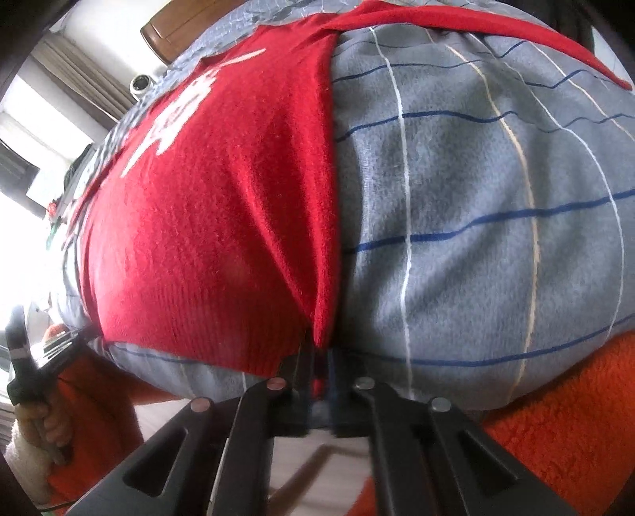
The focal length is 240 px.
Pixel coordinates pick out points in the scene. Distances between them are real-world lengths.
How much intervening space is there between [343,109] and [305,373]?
10.6 cm

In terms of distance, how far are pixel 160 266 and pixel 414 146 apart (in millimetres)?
128

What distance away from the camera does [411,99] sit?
0.075 m

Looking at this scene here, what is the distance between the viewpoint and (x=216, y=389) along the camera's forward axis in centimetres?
11.6

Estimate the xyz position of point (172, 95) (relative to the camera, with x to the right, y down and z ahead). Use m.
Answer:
(-0.241, -0.287, 0.260)

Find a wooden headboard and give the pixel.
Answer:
(174, 28)

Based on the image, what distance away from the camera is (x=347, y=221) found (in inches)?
3.26

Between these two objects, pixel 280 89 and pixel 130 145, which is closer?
pixel 280 89

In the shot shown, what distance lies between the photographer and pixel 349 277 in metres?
0.087

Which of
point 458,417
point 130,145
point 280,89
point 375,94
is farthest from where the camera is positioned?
point 130,145

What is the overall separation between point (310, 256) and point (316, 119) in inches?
2.27

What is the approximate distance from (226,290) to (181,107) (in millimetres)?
211

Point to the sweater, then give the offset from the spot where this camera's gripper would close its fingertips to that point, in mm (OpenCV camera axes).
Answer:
(206, 222), offset (-52, -59, -30)

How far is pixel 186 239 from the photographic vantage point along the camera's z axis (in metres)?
0.103

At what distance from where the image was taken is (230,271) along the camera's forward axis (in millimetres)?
100

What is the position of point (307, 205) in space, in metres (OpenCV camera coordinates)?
(-0.005, -0.026, 0.092)

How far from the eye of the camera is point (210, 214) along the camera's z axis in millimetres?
99

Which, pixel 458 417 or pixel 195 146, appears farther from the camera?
pixel 195 146

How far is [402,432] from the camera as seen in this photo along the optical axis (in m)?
0.054

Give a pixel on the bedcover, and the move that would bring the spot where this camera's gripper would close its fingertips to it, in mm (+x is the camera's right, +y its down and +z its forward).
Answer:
(495, 198), offset (50, -58, -73)
